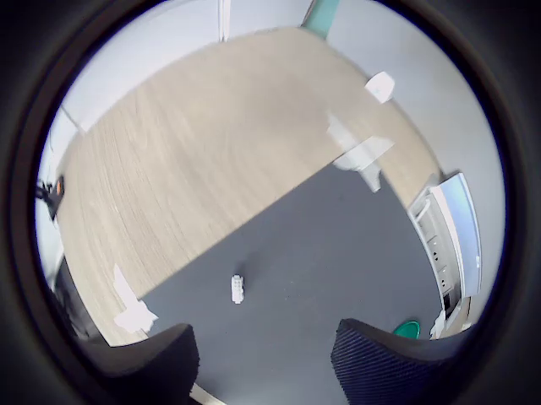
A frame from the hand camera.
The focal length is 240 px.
est. distance the surface at (146, 120) to the surface at (290, 180):
228 mm.
true distance the surface at (404, 72) to the surface at (451, 264):
354 mm.
the surface at (404, 72) vs the surface at (451, 264) nearer camera:
The surface at (404, 72).
the surface at (146, 120) range from camera:
275 mm.
the surface at (259, 72) camera range:
303 mm.
